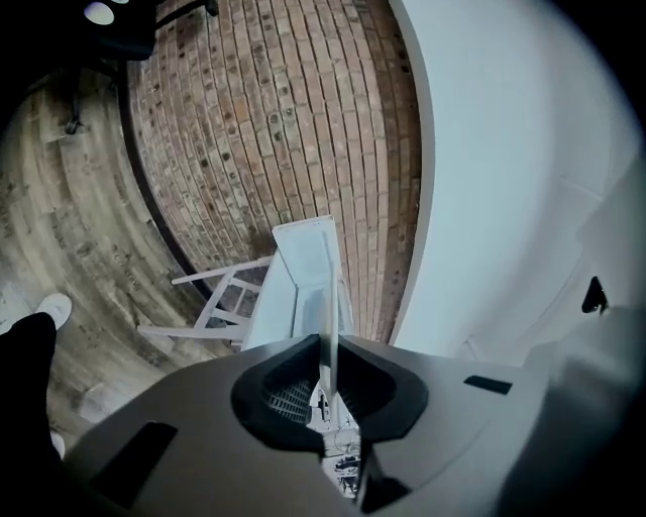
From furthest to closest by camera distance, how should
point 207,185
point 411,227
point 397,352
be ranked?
1. point 411,227
2. point 207,185
3. point 397,352

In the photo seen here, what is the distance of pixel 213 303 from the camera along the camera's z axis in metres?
0.48

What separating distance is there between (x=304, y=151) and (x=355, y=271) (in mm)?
685

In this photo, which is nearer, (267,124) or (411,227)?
(267,124)

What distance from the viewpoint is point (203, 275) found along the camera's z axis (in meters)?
0.69

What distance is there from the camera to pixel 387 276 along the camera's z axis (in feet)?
3.13

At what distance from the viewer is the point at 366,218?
2.390 feet

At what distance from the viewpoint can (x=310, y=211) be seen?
0.69 m

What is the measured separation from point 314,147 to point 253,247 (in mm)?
564

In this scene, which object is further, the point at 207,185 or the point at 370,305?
the point at 370,305

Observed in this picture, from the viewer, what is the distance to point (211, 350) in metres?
0.87

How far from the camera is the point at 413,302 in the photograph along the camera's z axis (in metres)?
0.91

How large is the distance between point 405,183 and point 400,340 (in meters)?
1.31

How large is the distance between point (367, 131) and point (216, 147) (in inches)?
25.26

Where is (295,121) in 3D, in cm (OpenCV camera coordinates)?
(-11.8, -55.1, 47.0)

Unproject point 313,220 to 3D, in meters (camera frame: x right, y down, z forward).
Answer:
(-0.045, -0.156, 0.570)

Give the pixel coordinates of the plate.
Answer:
(329, 302)

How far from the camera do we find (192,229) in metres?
0.68
